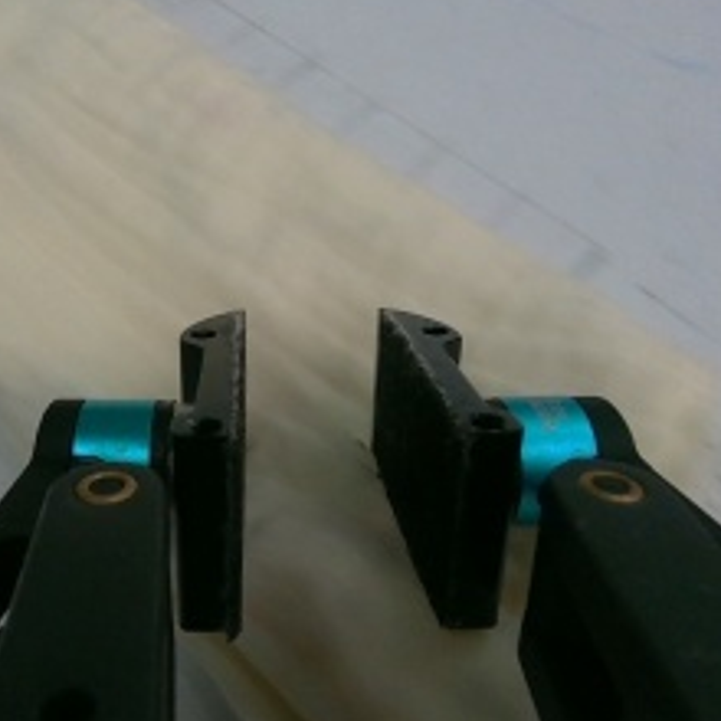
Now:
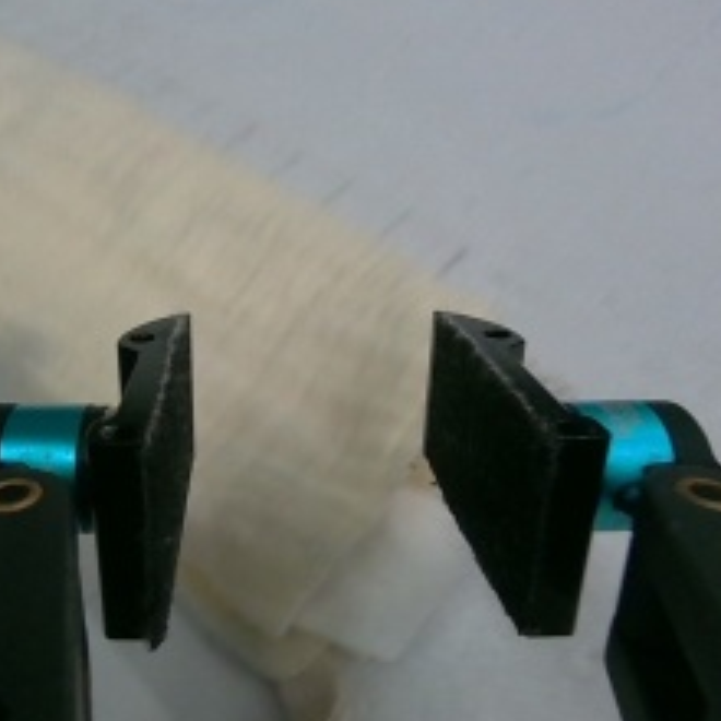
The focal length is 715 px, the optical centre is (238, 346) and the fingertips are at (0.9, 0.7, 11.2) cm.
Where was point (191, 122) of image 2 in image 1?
[232, 50]
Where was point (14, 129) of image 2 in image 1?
[19, 59]
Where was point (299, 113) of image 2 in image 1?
[371, 46]
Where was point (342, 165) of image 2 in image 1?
[429, 124]
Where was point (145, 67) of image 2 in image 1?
out of view
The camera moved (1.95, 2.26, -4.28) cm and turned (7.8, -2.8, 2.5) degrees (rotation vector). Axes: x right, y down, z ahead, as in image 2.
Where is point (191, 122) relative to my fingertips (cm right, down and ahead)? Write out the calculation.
Match in image 1: (232, 50)
Lens distortion: small
With the camera's turn undone = (232, 50) rotated by (-7.8, 2.8, -2.5) degrees = (256, 158)
Parallax in x = 256 - 191 = 65 px
Pixels from centre = 256 - 238 = 18 px
Depth = (focal length * move right - pixels from centre * move ahead) / parallax = (715 * 1.95 - 18 * (-4.28)) / 65 = (1394.25 - (-77.04)) / 65 = 1471.29 / 65 = 22.6 cm
Right of the camera = (x - centre x) * depth / focal length = (191 - 238) * 22.6 / 715 = -1.5 cm
Down from the camera = (y - centre y) * depth / focal length = (122 - 346) * 22.6 / 715 = -7.1 cm
From the fingertips = (right, down, depth) - fingertips = (-1.5, -7.1, 22.6) - (0.9, 0.7, 11.2) = (-2.4, -7.8, 11.4) cm
Would closing now pinch that exact spot? no
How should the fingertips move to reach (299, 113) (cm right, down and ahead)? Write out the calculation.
Match in image 1: (371, 46)
Lens distortion: small
With the camera's turn undone = (371, 46) rotated by (-7.8, 2.8, -2.5) degrees = (390, 147)
Parallax in x = 390 - 299 = 91 px
Pixels from centre = 390 - 238 = 152 px
Depth = (focal length * move right - pixels from centre * move ahead) / parallax = (715 * 1.95 - 152 * (-4.28)) / 91 = (1394.25 - (-650.56)) / 91 = 2044.81 / 91 = 22.5 cm
Right of the camera = (x - centre x) * depth / focal length = (299 - 238) * 22.5 / 715 = 1.9 cm
Down from the camera = (y - centre y) * depth / focal length = (113 - 346) * 22.5 / 715 = -7.3 cm
From the fingertips = (right, down, depth) - fingertips = (1.9, -7.3, 22.5) - (0.9, 0.7, 11.2) = (1.0, -8.0, 11.3) cm
Would closing now pinch that exact spot? no
